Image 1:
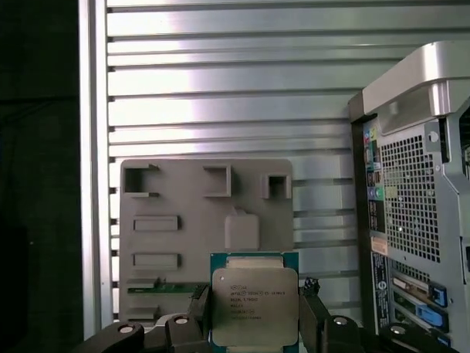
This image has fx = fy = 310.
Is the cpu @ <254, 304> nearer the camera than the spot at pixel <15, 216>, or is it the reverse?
the cpu @ <254, 304>
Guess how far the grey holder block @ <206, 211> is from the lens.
386 millimeters
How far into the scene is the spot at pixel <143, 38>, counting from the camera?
403 millimeters
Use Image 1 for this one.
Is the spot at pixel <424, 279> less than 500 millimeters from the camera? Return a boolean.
true
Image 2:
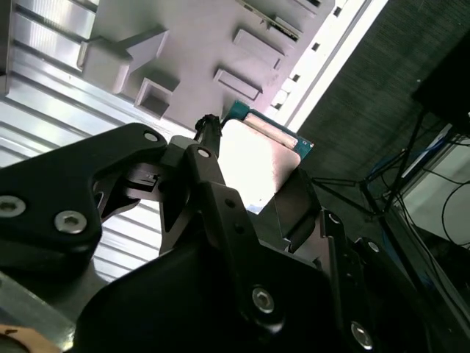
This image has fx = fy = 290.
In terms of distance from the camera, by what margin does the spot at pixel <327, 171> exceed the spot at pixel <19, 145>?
970 millimeters
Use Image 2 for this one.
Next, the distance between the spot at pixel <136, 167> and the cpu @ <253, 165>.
66 millimeters
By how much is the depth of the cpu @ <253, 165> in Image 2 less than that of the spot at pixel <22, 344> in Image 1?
1042 millimeters
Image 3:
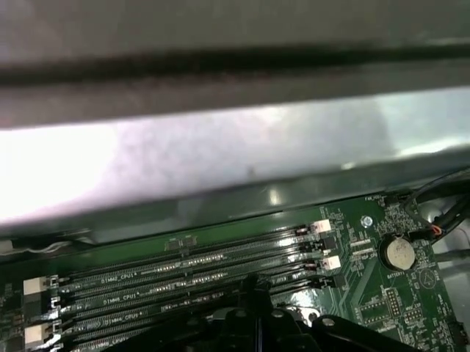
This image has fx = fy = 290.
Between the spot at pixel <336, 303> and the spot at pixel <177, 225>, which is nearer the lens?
the spot at pixel <177, 225>
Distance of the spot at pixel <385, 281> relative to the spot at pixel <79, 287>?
179 millimeters
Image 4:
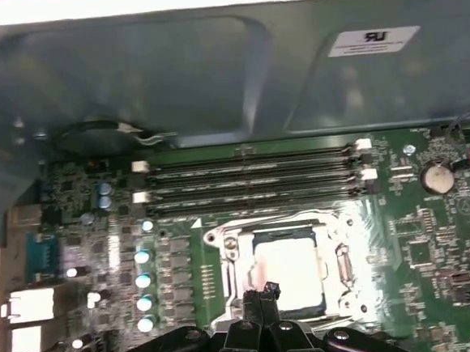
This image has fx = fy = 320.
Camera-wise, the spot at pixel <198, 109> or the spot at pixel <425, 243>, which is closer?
the spot at pixel <198, 109>
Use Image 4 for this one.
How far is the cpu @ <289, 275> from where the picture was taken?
204 millimeters
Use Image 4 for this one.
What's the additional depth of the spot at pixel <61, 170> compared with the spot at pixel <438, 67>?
76 millimeters
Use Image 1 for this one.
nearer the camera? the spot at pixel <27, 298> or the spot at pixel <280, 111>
the spot at pixel <280, 111>
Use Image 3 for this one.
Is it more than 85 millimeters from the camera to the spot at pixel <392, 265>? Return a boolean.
true
